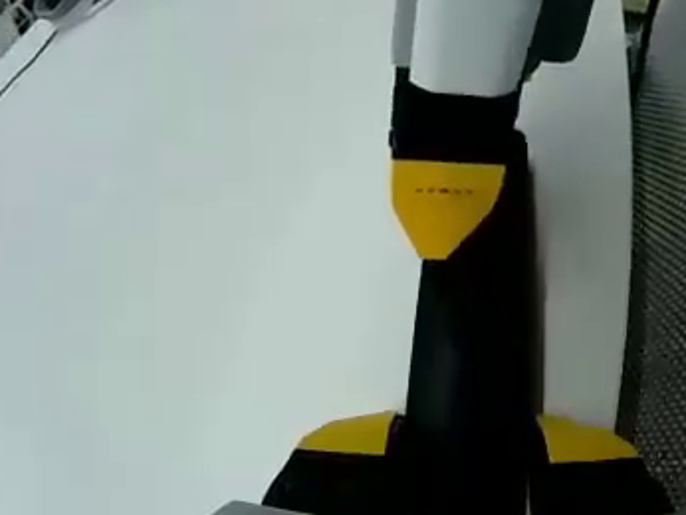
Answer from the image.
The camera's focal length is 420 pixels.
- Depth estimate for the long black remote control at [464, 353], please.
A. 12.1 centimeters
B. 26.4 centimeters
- A
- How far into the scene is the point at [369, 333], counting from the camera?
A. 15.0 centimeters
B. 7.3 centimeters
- A
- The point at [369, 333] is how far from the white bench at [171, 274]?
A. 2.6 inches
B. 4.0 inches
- B
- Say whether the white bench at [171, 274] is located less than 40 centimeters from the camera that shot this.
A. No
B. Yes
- B
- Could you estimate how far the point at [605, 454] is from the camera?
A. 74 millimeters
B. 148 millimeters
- A
